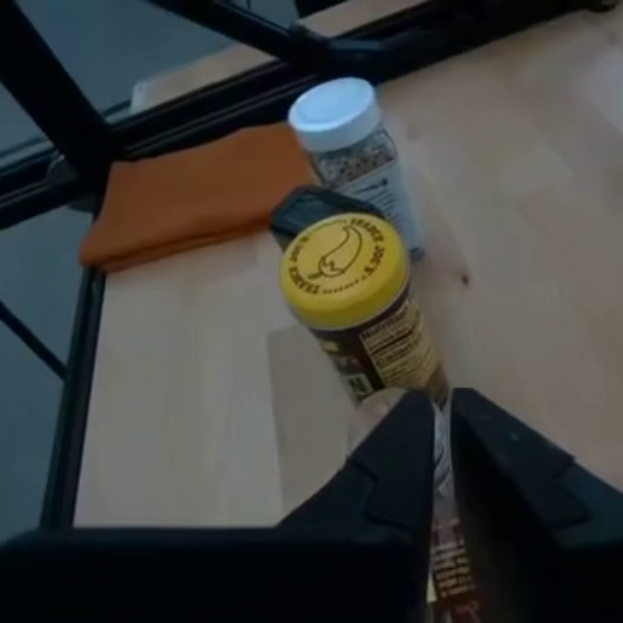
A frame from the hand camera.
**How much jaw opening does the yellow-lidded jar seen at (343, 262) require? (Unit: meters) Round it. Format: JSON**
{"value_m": 0.04}

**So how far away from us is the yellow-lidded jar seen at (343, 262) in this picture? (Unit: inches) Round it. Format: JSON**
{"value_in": 8}

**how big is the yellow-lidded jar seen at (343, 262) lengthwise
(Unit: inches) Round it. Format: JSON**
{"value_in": 3}

